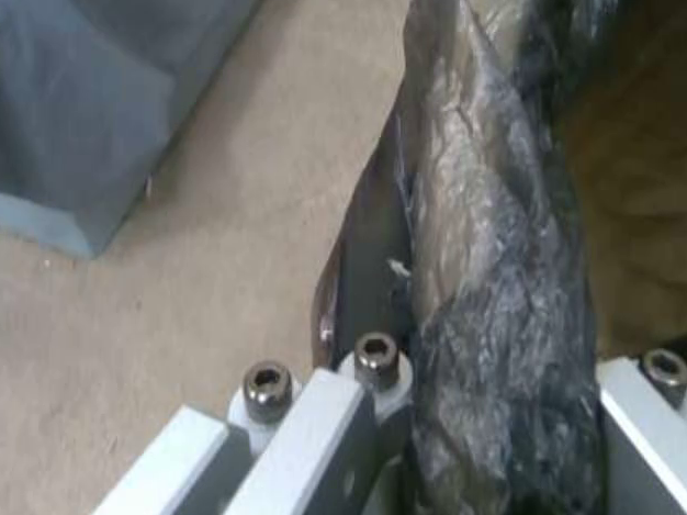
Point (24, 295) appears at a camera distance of 0.606 m.
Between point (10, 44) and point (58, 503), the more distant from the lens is point (58, 503).
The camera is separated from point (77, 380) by 0.550 m.
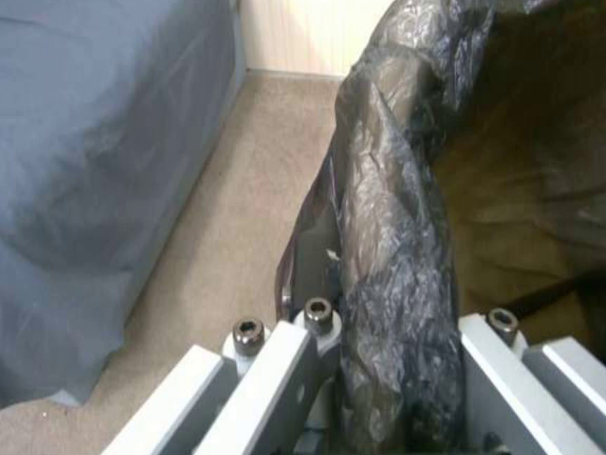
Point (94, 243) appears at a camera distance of 0.444 m.
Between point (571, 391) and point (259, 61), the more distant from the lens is point (259, 61).
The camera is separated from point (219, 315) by 0.601 m.
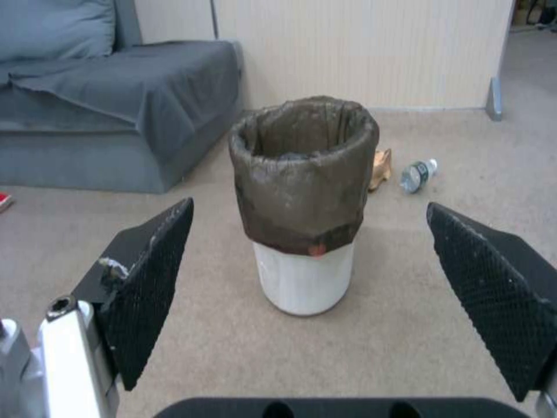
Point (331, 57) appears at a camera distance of 1.404 m.
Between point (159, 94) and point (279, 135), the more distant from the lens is point (159, 94).
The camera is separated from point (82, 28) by 1.261 m.
